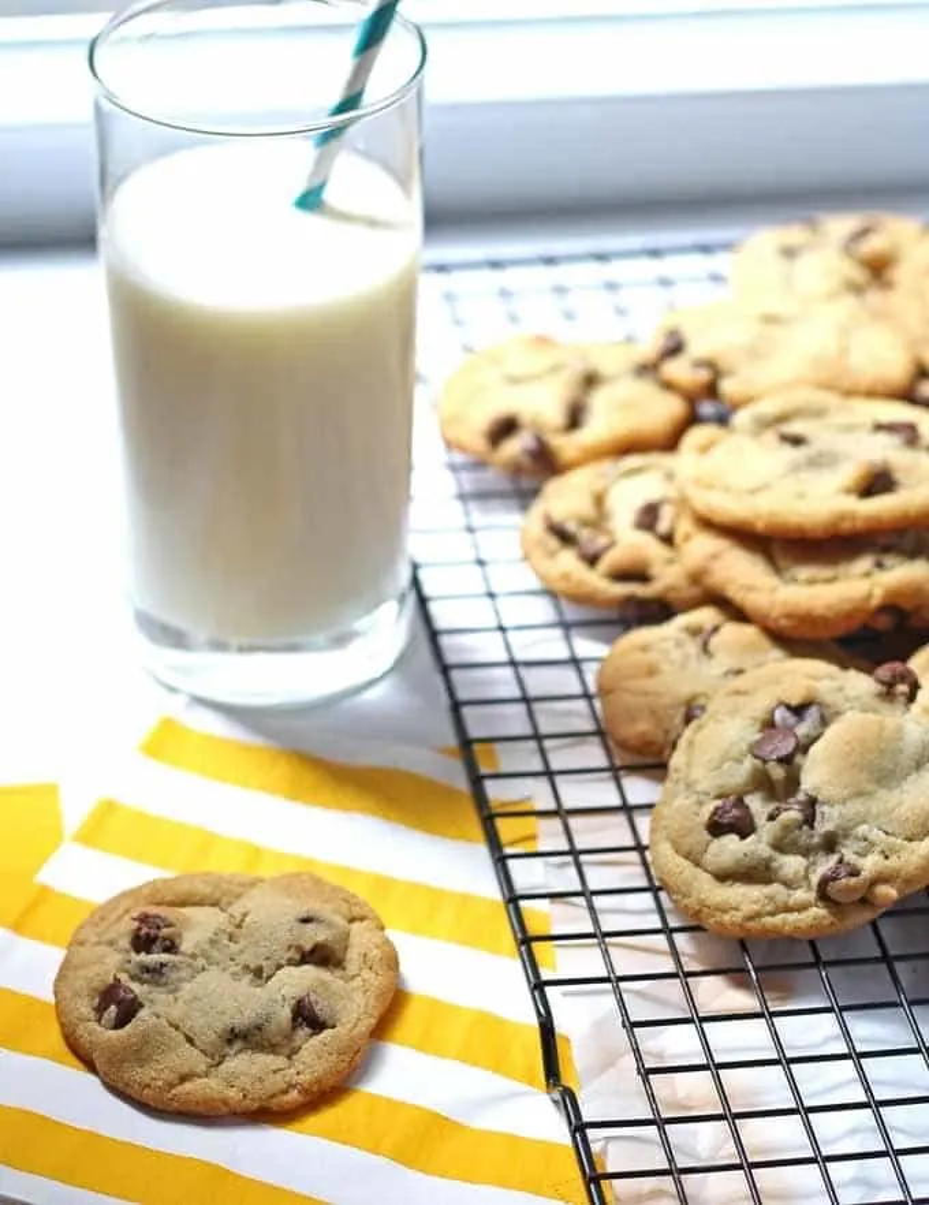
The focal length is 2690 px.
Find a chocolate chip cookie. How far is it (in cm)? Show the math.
Position in the image: (224, 989)
Edge pixels: (55, 1003), (396, 973)
Span in pixels = sqrt((396 - 55)^2 + (1003 - 973)^2) = 342 px
True span ≈ 7.3 cm
Distance = focal length * true span / span in pixels = 2690 * 7.3 / 342 = 57.4 cm
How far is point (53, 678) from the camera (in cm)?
66.0
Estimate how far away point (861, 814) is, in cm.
59.0
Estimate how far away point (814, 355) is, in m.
0.736
